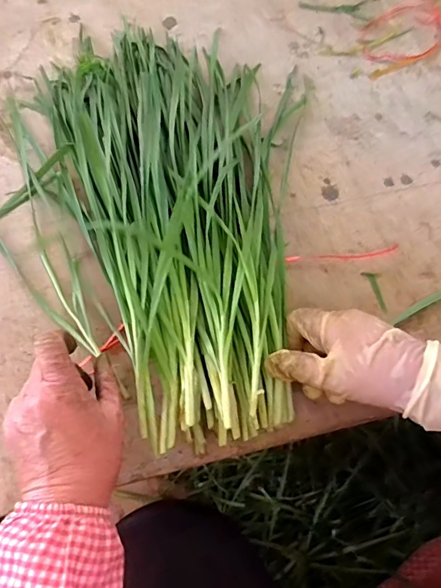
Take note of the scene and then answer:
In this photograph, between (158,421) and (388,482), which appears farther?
(388,482)

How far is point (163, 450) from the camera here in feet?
1.07

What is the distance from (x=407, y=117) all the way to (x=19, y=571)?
53.8 centimetres

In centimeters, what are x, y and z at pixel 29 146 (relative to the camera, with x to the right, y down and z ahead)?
(-20.5, -15.8, 47.2)

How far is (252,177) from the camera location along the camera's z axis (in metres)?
0.43

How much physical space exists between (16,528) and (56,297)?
0.20m

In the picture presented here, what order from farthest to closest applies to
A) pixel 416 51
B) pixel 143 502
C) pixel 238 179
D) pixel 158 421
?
pixel 143 502 > pixel 416 51 > pixel 238 179 > pixel 158 421

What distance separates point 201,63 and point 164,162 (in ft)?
0.63

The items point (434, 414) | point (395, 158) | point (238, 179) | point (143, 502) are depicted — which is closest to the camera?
point (434, 414)

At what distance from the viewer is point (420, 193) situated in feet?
1.51

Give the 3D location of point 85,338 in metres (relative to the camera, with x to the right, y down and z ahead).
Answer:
(-0.116, 0.038, 0.381)

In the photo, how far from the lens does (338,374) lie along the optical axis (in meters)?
0.31

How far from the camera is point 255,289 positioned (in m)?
0.36

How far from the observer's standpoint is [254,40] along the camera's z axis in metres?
0.55

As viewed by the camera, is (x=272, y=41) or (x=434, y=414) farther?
(x=272, y=41)

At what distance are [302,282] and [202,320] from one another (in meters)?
0.11

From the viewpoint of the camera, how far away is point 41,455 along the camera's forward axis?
0.28 m

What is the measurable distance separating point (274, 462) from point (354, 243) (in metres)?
0.36

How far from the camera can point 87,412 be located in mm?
294

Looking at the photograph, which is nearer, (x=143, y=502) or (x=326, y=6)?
(x=326, y=6)

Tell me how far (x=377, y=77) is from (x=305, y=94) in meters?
0.09

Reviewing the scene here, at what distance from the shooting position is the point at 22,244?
42.2cm

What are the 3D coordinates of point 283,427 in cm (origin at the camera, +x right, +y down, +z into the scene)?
(5.1, 10.8, 35.9)
